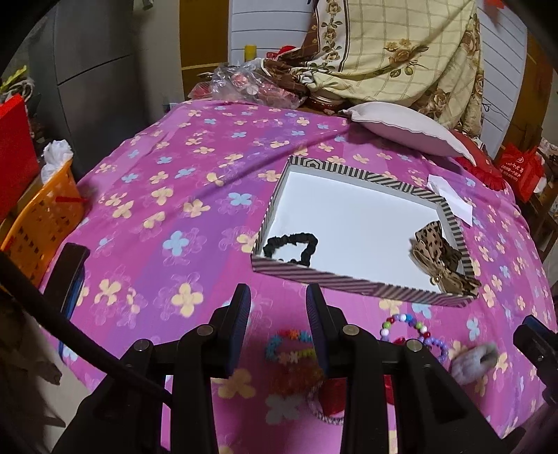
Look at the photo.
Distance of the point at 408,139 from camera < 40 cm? No
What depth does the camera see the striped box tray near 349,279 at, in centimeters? 22.2
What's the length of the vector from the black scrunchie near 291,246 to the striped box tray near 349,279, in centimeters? 9.3
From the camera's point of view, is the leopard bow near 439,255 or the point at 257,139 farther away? point at 257,139
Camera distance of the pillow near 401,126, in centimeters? 43.9
